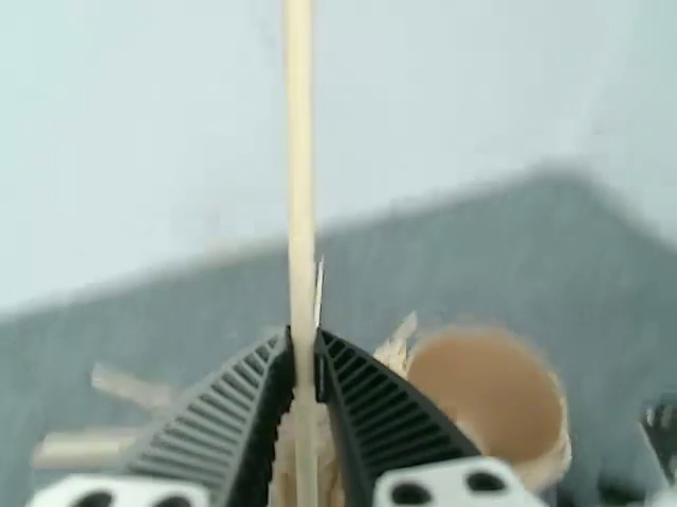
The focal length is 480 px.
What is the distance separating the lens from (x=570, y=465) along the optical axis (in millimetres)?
396

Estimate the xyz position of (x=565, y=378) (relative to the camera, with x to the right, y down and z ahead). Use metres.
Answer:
(0.223, 0.121, 0.457)

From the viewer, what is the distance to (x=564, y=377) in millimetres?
457

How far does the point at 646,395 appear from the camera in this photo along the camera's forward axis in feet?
1.528

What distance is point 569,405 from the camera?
17.13 inches

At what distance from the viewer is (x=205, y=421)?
8.9cm

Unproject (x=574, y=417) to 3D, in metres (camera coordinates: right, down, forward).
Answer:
(0.217, 0.148, 0.427)

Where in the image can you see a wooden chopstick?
(298,180)

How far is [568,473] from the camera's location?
0.392 m

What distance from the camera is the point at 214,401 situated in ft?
0.309

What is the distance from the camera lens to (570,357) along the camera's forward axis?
0.477 m
